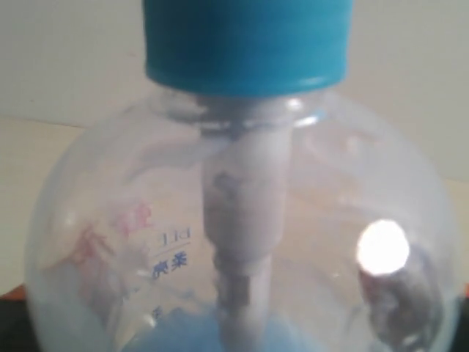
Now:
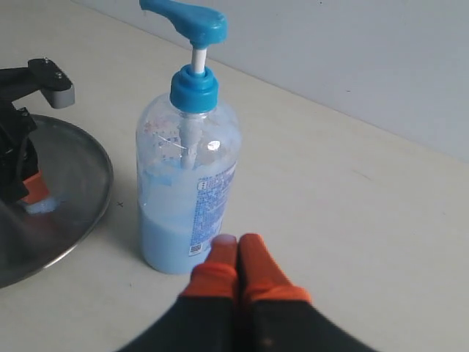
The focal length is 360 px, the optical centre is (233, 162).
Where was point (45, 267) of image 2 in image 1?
out of view
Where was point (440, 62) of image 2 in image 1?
out of view
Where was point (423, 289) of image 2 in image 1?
out of view
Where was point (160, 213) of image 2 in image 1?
out of view
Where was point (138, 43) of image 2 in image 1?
[61, 146]
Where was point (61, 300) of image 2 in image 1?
out of view
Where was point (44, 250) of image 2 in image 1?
out of view
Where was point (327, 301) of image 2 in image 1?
out of view
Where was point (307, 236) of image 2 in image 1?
out of view
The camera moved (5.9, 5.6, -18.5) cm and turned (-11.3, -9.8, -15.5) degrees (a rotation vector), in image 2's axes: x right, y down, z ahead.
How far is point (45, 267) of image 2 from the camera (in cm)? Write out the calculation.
Same point in image 1: out of view, so can't triangulate
Depth ≈ 35.1 cm
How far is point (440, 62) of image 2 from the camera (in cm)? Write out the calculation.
Same point in image 1: out of view, so can't triangulate
Depth ≈ 51.8 cm
